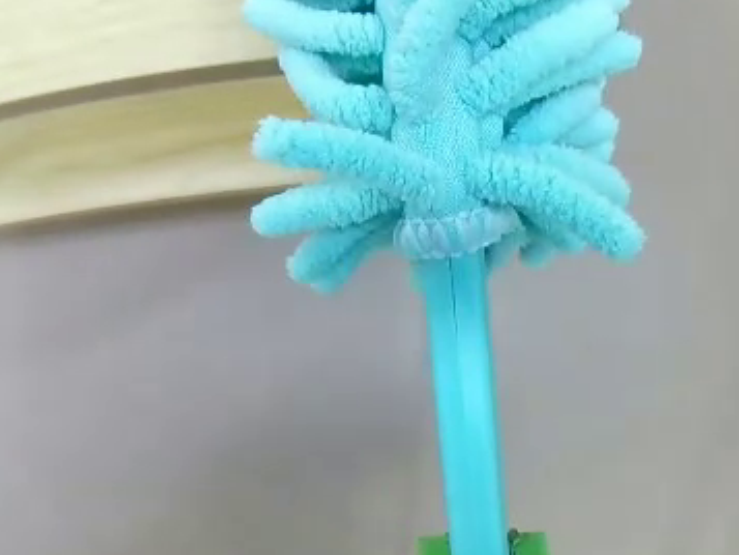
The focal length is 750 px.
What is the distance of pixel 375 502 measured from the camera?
1.693 feet

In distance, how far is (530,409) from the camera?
0.522 m

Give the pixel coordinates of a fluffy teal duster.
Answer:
(437, 40)

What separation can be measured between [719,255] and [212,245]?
37.7cm

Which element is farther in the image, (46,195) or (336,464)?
(336,464)

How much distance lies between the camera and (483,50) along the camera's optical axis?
103mm

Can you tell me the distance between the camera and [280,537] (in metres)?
0.513

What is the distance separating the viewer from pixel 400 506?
516 mm

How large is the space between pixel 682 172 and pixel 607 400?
183mm

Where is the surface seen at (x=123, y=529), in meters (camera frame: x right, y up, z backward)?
(-0.184, -0.179, -0.510)

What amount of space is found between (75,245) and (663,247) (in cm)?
43.1

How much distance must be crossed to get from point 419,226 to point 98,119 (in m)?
0.307

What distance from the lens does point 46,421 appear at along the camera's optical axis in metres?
0.512

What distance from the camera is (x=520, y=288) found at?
0.526 meters

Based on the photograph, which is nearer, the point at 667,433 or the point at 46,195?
the point at 46,195

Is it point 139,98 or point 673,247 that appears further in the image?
point 673,247

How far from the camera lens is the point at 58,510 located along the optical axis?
0.509 m

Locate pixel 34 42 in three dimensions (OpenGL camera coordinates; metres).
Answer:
(-0.089, 0.064, -0.180)
